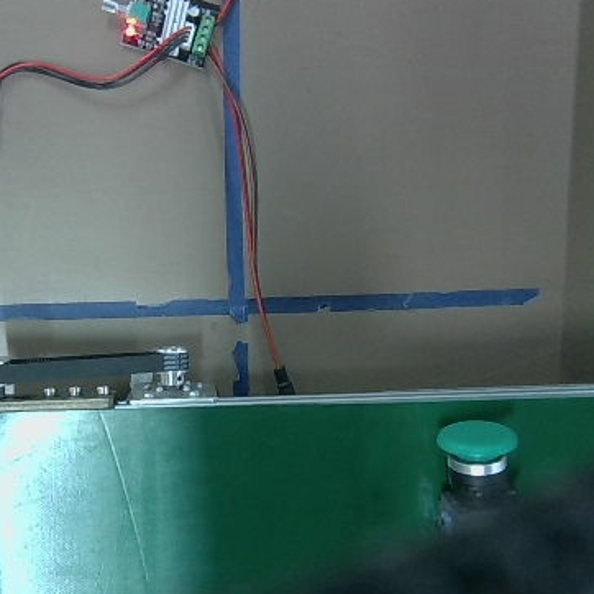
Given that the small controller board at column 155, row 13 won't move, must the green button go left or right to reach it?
left

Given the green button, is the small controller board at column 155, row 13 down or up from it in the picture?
up

